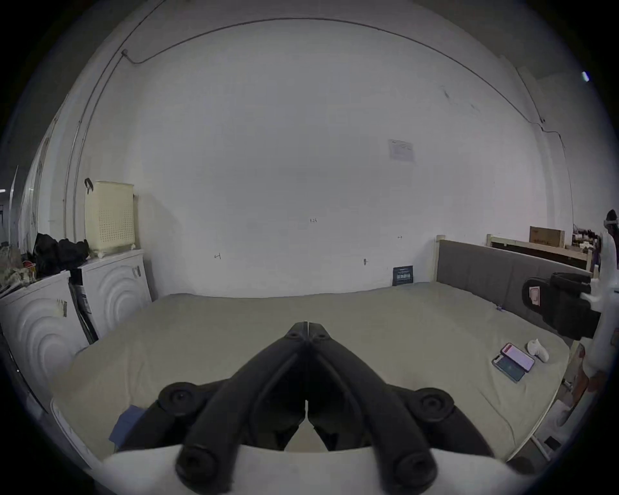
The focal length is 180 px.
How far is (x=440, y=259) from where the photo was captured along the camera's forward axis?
110.9cm

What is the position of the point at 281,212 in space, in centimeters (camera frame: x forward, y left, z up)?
(110.0, 17.2, 22.0)

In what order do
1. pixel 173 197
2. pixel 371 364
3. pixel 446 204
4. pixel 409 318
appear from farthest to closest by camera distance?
1. pixel 446 204
2. pixel 173 197
3. pixel 409 318
4. pixel 371 364

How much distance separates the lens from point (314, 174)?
3.555 ft

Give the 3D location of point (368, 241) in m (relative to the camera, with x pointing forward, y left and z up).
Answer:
(1.171, -0.383, 0.043)

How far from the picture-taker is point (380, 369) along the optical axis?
0.46 m

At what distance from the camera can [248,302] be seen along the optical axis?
101.8 centimetres

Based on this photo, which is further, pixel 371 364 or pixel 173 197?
pixel 173 197

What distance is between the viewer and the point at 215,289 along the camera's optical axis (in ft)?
3.69

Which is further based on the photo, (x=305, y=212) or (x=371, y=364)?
(x=305, y=212)

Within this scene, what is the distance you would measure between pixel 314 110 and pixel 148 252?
1.60m

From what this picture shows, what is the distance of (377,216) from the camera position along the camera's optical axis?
115.3 centimetres

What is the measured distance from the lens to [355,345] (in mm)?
594

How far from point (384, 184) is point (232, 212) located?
1018mm

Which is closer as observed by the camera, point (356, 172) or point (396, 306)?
point (396, 306)

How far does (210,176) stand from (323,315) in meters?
1.09

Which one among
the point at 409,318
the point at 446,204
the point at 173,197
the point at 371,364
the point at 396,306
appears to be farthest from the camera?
the point at 446,204

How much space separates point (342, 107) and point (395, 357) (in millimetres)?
1452

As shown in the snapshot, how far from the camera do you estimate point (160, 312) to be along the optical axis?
0.76m

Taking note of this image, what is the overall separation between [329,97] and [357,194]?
2.451 feet

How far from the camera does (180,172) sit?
3.268 ft

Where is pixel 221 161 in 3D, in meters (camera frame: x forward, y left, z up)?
(1.017, 0.579, 0.564)

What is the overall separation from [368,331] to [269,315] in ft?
1.57
